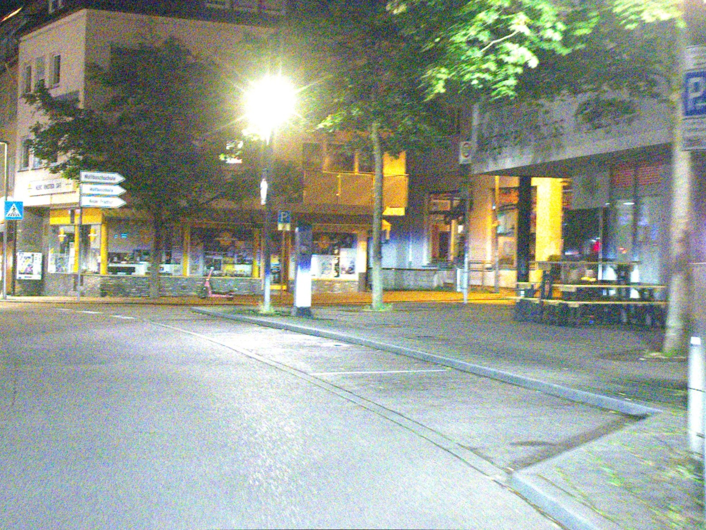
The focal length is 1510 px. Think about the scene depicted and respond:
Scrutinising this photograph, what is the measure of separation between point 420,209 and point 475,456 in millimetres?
55879

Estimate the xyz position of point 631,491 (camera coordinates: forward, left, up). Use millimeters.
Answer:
(8954, -1644, -1329)

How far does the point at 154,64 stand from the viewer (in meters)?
46.9

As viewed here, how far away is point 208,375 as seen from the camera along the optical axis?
17.9m

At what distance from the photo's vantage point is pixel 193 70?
48005 mm

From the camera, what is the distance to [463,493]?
372 inches

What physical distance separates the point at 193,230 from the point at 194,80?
20.3 ft

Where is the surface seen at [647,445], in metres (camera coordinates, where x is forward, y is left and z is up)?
(10.87, -2.11, -1.28)

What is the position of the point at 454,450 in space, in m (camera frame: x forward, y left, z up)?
(11.43, -0.77, -1.39)

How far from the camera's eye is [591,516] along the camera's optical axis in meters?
8.20

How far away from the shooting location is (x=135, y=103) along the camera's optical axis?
4910 centimetres

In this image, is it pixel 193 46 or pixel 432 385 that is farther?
pixel 193 46

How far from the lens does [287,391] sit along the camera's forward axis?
52.5 ft

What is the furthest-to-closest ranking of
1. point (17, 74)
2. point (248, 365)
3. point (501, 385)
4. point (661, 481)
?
point (17, 74) → point (248, 365) → point (501, 385) → point (661, 481)

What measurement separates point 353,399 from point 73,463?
485cm

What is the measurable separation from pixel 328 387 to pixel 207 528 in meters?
8.23

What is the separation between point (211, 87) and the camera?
49.5 meters

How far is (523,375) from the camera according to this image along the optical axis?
54.4 feet

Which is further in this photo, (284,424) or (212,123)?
(212,123)

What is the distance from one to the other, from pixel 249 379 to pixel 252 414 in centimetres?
347

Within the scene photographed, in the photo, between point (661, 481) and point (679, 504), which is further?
point (661, 481)

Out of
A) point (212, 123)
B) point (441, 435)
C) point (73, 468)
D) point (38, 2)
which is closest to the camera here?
point (73, 468)

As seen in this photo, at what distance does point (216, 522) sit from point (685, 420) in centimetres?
494
